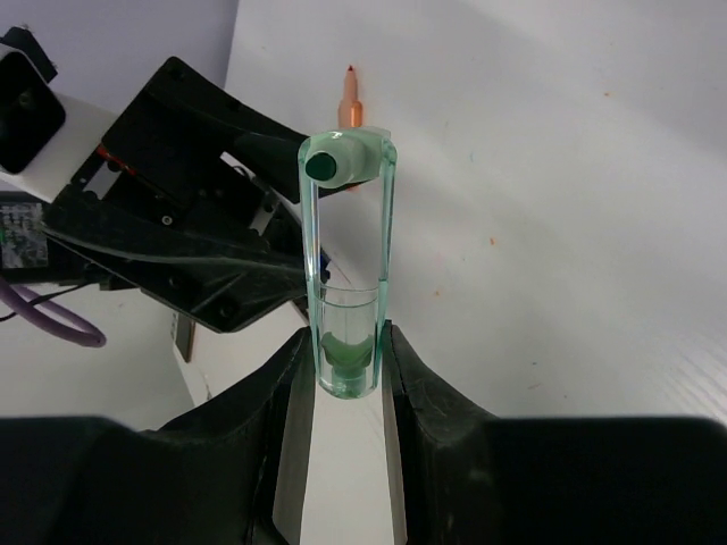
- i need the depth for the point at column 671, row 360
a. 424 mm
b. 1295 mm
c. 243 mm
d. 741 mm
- c. 243 mm
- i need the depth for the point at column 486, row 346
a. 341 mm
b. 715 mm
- a. 341 mm
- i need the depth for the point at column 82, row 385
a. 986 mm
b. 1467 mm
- a. 986 mm
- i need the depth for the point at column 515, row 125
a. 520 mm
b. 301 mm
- b. 301 mm
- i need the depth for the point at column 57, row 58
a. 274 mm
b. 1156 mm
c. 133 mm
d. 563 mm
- d. 563 mm
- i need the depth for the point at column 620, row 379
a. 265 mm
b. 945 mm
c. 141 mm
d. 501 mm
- a. 265 mm
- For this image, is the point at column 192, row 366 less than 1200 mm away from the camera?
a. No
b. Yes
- b. Yes
